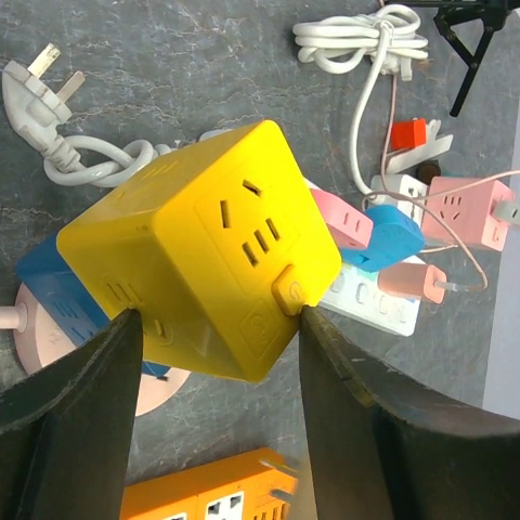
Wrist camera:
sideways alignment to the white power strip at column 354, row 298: 11.3 cm to the right
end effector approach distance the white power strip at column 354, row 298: 14.3 cm
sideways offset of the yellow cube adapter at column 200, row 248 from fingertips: 0.4 cm to the left
